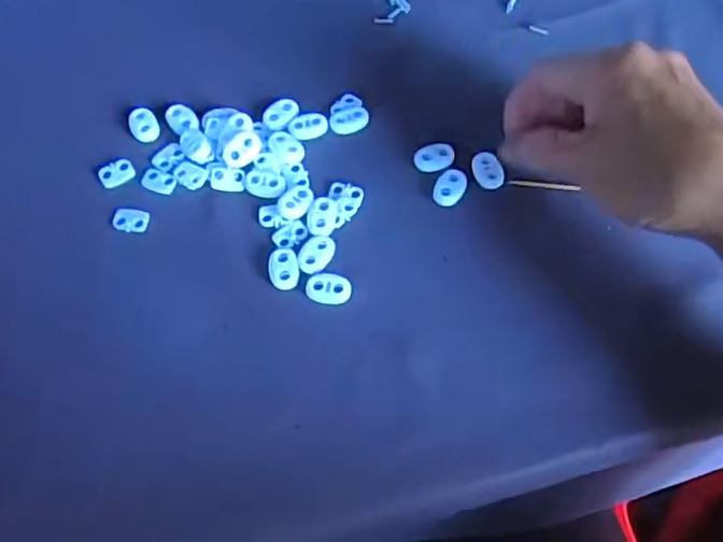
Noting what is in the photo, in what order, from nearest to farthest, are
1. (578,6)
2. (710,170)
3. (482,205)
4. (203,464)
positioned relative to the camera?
(710,170), (203,464), (482,205), (578,6)

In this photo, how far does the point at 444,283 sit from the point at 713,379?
14.0 cm

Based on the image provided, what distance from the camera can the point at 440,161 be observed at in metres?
0.352

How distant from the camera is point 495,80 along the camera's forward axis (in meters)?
0.372

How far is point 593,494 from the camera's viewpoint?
33.7 cm

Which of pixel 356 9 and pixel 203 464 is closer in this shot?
pixel 203 464

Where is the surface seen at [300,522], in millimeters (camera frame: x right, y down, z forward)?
(-28, 115, 293)

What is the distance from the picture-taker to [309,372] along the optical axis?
12.11 inches

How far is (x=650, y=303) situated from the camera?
320 mm

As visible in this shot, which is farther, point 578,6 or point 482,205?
point 578,6

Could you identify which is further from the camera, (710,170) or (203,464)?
(203,464)

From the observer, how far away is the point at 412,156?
0.357 m

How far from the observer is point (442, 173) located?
0.349 metres

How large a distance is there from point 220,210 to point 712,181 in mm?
235

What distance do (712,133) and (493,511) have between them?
0.702 feet

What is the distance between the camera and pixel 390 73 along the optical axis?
1.242 ft

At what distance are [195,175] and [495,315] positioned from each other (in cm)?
18.0

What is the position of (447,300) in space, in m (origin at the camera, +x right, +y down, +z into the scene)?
(0.043, 0.015, 0.324)

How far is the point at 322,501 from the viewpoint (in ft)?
0.969

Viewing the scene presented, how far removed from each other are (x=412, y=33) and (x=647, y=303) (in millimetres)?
210

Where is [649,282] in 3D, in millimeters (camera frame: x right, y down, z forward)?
(145, 6, 321)

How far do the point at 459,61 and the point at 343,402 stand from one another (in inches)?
8.40

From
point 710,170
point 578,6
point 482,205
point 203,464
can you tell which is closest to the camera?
point 710,170
